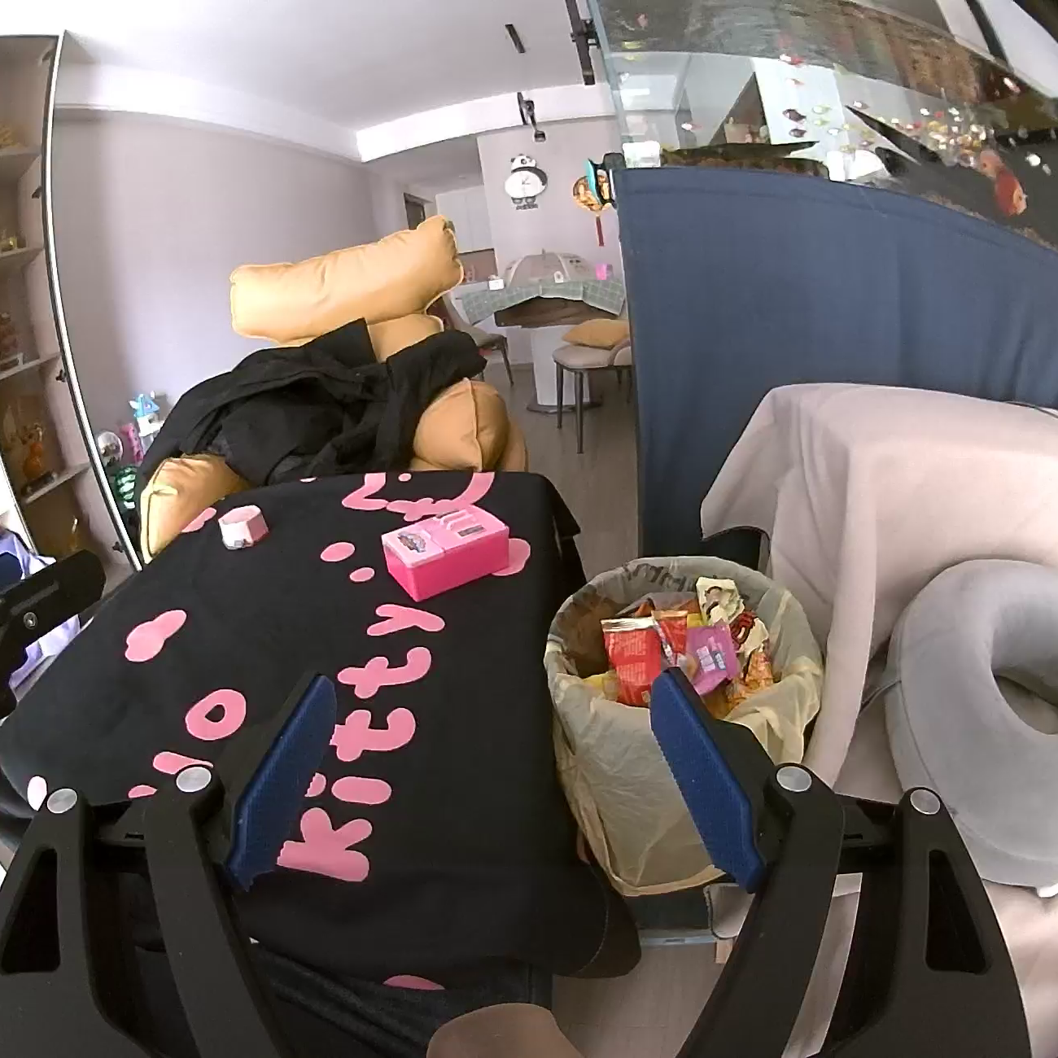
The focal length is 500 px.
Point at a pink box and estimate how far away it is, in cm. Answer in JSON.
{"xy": [435, 556], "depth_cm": 46.0}
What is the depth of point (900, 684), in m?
0.251
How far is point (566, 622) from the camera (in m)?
0.420
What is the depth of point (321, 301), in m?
1.133
